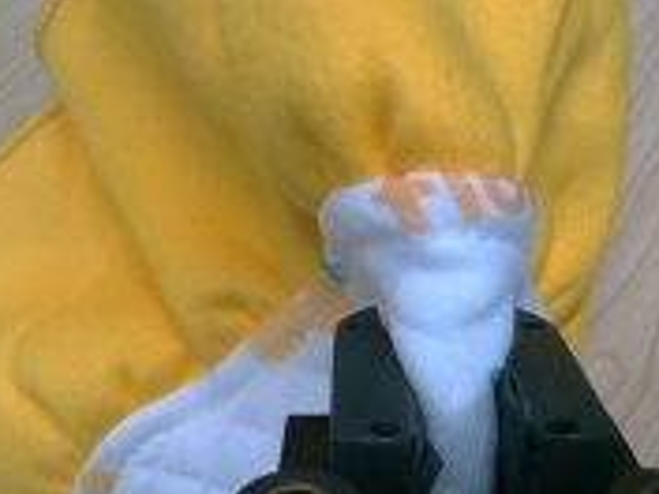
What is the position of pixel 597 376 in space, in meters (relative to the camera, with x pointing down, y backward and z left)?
(0.031, -0.189, -0.064)

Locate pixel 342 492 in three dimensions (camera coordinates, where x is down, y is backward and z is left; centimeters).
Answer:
(2.2, -7.1, -0.1)

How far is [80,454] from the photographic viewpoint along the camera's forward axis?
15.2 centimetres

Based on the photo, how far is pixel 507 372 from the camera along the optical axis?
87mm

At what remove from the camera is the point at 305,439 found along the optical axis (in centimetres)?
8.9

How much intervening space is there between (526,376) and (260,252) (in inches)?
2.15

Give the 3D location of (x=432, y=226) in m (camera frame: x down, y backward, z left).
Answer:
(-0.002, -0.081, -0.010)

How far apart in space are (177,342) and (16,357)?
0.121ft

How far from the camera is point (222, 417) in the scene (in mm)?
127

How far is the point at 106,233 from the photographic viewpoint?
168 mm

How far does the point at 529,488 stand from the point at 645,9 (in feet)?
0.615

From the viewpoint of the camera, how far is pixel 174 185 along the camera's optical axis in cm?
13.5

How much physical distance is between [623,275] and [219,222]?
11.3cm

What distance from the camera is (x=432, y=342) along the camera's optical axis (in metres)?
0.085

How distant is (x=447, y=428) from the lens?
0.084 m

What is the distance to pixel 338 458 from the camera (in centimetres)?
7.7
